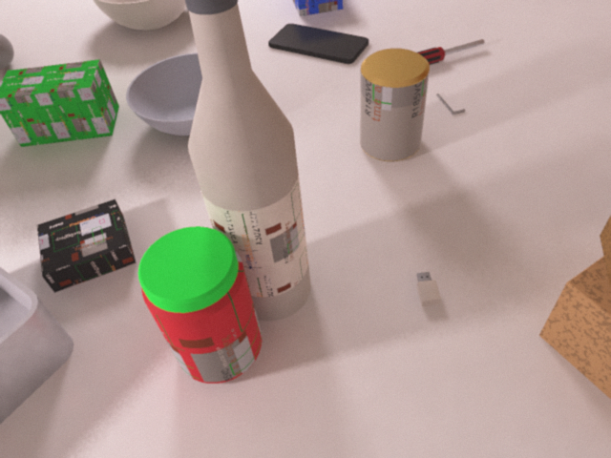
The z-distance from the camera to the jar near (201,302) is 356 millimetres.
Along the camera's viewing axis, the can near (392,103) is 550 millimetres out.
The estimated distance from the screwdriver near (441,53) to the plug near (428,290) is 407 millimetres.
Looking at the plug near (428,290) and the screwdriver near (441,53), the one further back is the screwdriver.
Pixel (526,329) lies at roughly 457 millimetres from the camera.
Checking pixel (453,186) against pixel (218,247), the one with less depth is pixel (218,247).
